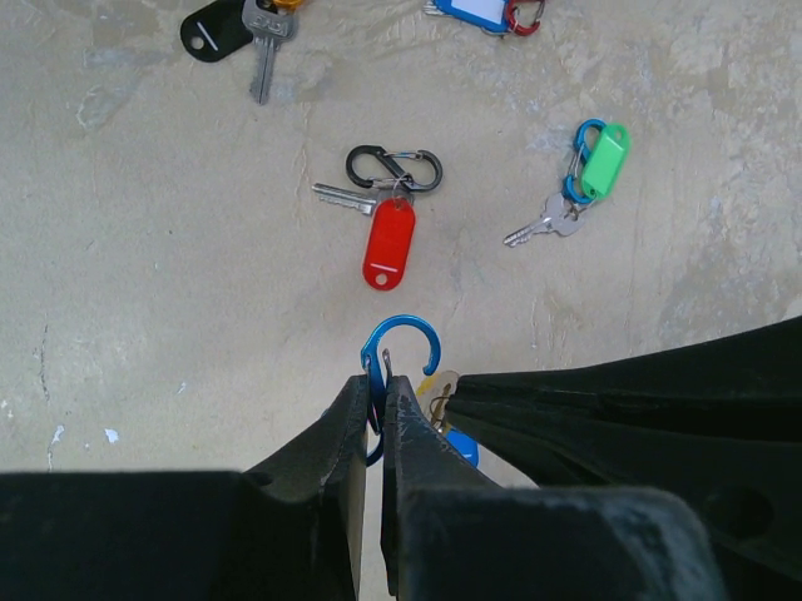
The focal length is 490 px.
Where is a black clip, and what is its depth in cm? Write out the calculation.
Pixel: (402, 178)
Endpoints: (346, 164), (442, 172)
Size in the image = sqrt((442 - 346)^2 + (172 - 164)^2) = 96 px
Physical size: about 5.1 cm
Depth = focal length * physical size / size in the image = 490 * 5.1 / 96 = 26.0 cm
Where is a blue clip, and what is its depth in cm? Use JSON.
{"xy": [580, 149], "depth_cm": 28.4}
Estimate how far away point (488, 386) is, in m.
0.13
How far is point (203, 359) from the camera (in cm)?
23.6
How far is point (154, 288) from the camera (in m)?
0.23
